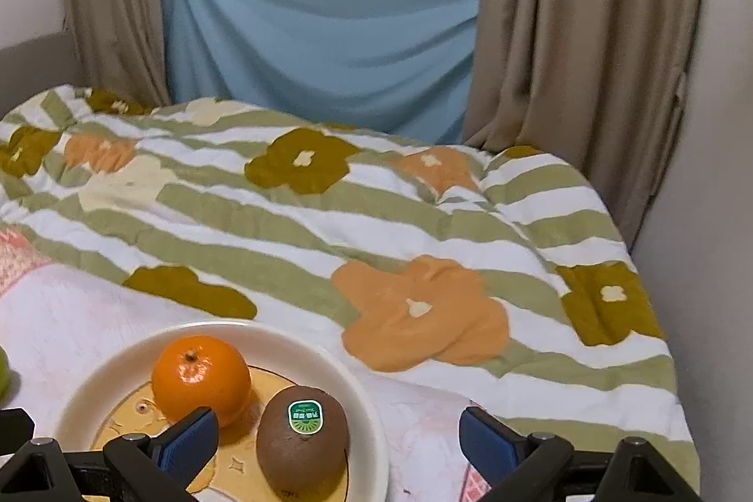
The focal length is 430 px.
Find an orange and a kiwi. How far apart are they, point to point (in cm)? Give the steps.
Orange: pixel (198, 371), depth ≈ 23.0 cm
Kiwi: pixel (302, 433), depth ≈ 21.7 cm
Offset in the image plane ≈ 6.7 cm
Depth offset = 23.0 − 21.7 = 1.3 cm
Straight-line distance = √(offset in the image plane² + depth offset²) = √(6.7² + 1.3²) = 6.8 cm
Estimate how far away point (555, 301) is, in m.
0.629
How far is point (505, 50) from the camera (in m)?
0.887
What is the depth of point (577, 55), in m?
0.800
